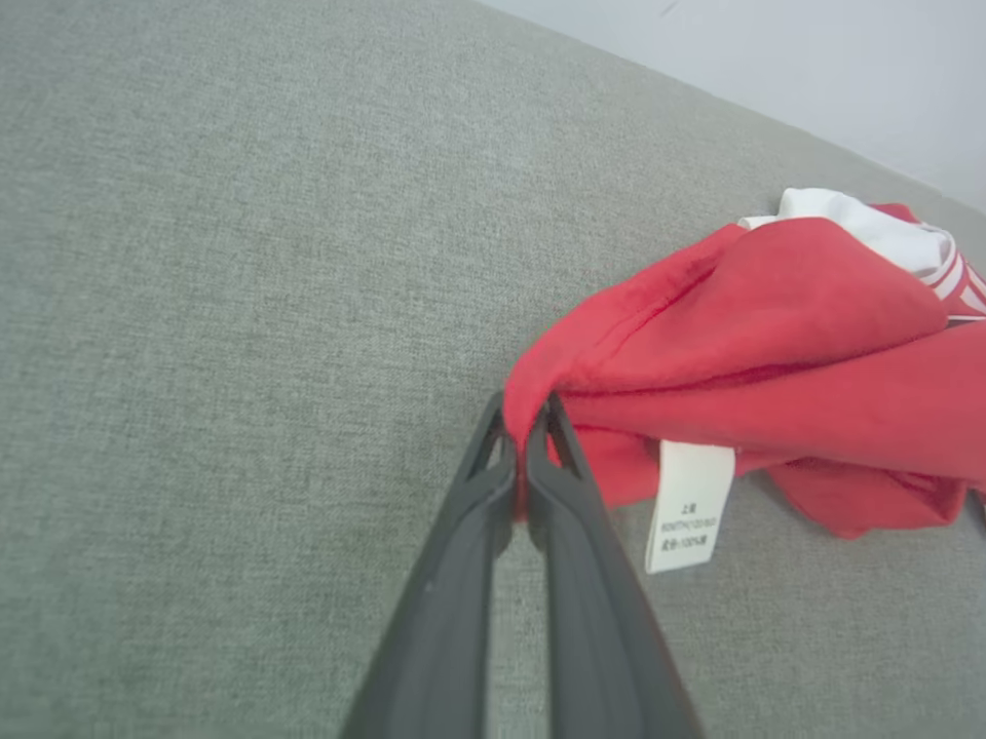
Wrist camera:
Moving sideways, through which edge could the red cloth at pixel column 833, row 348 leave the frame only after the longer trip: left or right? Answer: Left.
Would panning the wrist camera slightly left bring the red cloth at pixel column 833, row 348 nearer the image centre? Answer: No.
